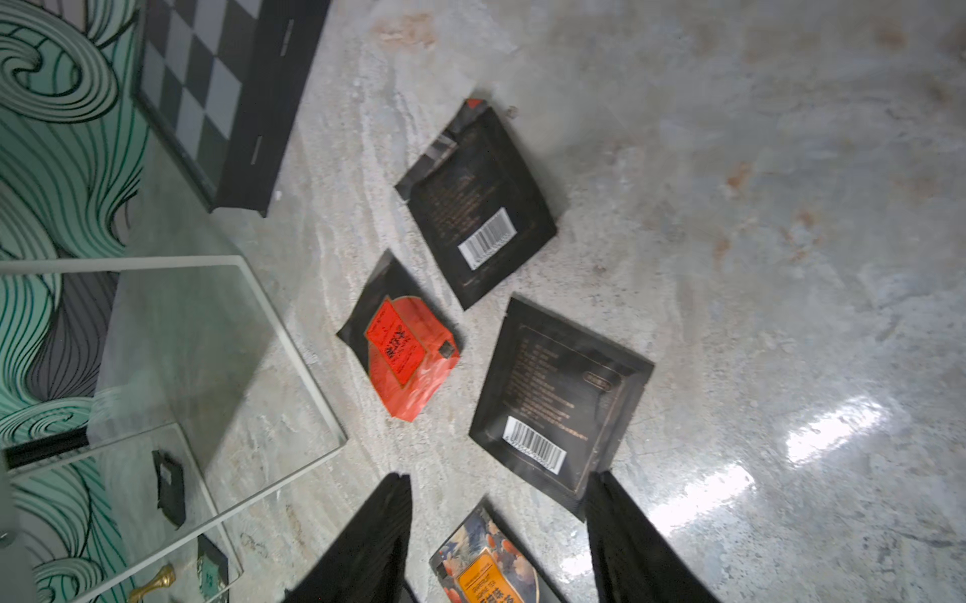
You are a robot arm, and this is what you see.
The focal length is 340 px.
the black barcode tea bag @ x=471, y=195 depth (from camera) (centimetres) = 19.1
width of the black barcode tea bag @ x=471, y=195 (centimetres) = 7.3
